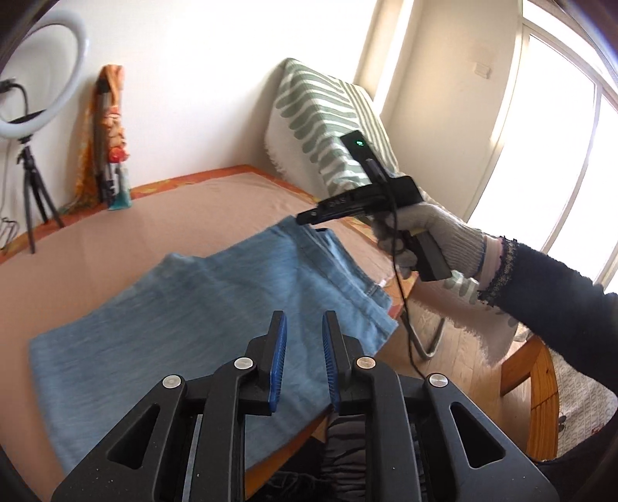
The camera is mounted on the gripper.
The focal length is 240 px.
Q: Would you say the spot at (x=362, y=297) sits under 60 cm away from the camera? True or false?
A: true
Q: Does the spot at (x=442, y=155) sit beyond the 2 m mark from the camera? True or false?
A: false
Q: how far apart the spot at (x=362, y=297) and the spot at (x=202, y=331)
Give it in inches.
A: approx. 9 in
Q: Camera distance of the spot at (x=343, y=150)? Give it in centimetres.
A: approx. 68 cm
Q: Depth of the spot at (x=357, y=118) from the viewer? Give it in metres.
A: approx. 0.83 m
